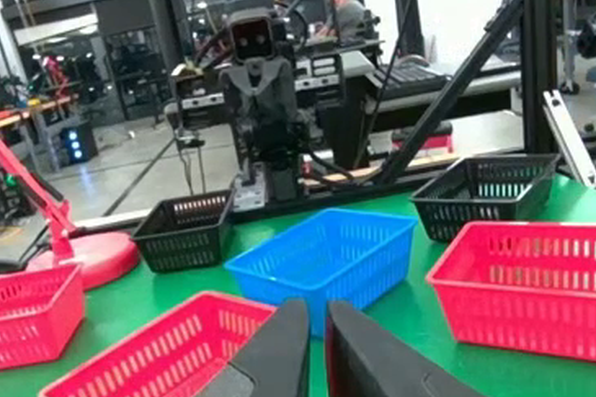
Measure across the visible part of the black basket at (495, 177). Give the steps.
Physical span ≈ 14.8 cm
Edges: (416, 210), (553, 172)
Apparent span = sqrt((553 - 416)^2 + (210 - 172)^2) = 142 px
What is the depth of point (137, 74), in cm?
489.6
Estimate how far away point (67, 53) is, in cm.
469.1
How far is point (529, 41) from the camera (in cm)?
68.4
